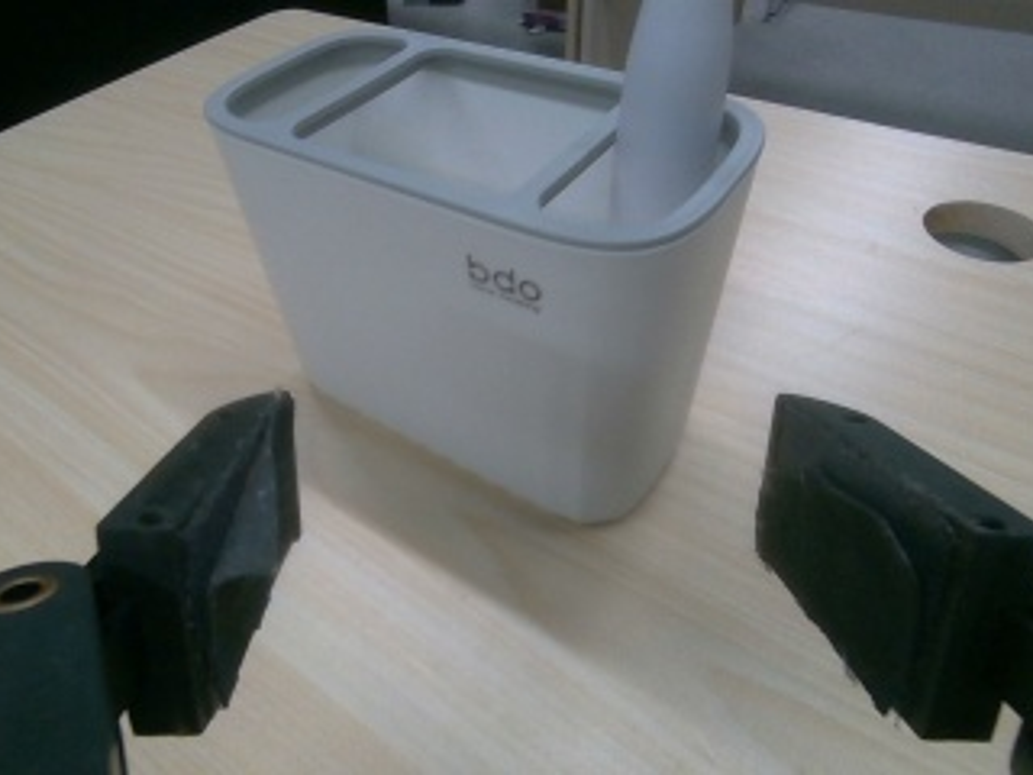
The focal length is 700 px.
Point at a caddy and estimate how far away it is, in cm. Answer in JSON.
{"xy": [492, 308], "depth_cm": 17.3}
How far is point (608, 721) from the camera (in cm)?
18.7
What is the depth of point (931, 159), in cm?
36.7
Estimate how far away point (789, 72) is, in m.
2.030
